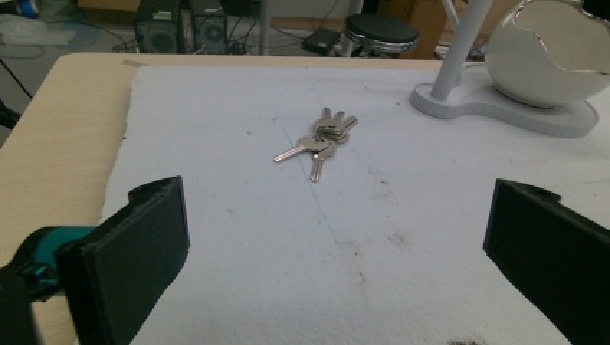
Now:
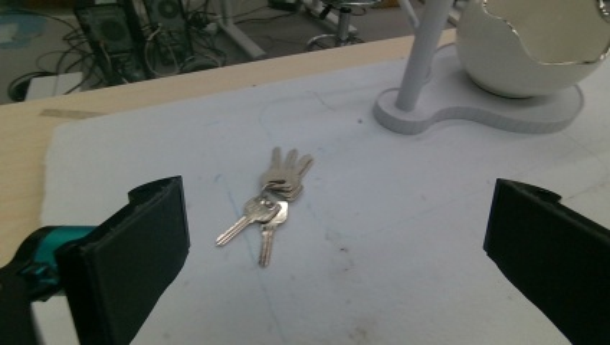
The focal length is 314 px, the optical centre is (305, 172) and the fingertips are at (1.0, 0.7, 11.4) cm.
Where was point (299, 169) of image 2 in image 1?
[345, 123]
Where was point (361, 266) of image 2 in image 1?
[399, 195]
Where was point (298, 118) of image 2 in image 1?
[345, 93]
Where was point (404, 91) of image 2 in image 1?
[438, 85]
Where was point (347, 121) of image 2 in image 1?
[386, 102]
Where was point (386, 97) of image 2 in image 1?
[422, 88]
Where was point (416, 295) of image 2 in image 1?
[447, 222]
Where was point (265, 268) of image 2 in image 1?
[315, 182]
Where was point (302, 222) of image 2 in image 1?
[348, 158]
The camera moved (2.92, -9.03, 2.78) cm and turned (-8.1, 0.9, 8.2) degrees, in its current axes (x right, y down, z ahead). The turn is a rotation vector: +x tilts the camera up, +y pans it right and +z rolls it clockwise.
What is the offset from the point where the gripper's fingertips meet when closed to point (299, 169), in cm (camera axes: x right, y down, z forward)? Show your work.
Same point in image 1: (345, 123)
Lens distortion: small
Corrected for the turn = (345, 123) rotated by (8.1, -0.9, -8.2) degrees = (330, 71)
Shift in y = 71 − 169 = -98 px
Pixels from centre = 71 − 172 = -101 px
Depth = (focal length × move down − pixels from centre × move ahead) / shift = (314 × (-9.03) − (-101) × 2.78) / (-98) = (-2835.42 − (-280.78)) / (-98) = -2554.64 / (-98) = 26.1 cm
Right of the camera = (x − centre x) × depth / focal length = (299 − 305) × 26.1 / 314 = -0.5 cm
Down from the camera = (y − centre y) × depth / focal length = (169 − 172) × 26.1 / 314 = -0.2 cm
Offset = (right, down, depth) − fingertips = (-0.5, -0.2, 26.1) − (1.0, 0.7, 11.4) = (-1.5, -0.9, 14.7) cm
Between the fingers? no
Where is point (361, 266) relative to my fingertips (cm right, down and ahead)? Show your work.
Same point in image 1: (399, 195)
Lens distortion: small
Corrected for the turn = (399, 195) rotated by (8.1, -0.9, -8.2) degrees = (393, 137)
Shift in y = 137 − 266 = -129 px
Pixels from centre = 137 − 172 = -35 px
Depth = (focal length × move down − pixels from centre × move ahead) / shift = (314 × (-9.03) − (-35) × 2.78) / (-129) = (-2835.42 − (-97.3)) / (-129) = -2738.12 / (-129) = 21.2 cm
Right of the camera = (x − centre x) × depth / focal length = (361 − 305) × 21.2 / 314 = 3.8 cm
Down from the camera = (y − centre y) × depth / focal length = (266 − 172) × 21.2 / 314 = 6.3 cm
Offset = (right, down, depth) − fingertips = (3.8, 6.3, 21.2) − (1.0, 0.7, 11.4) = (2.8, 5.6, 9.8) cm
Between the fingers? no
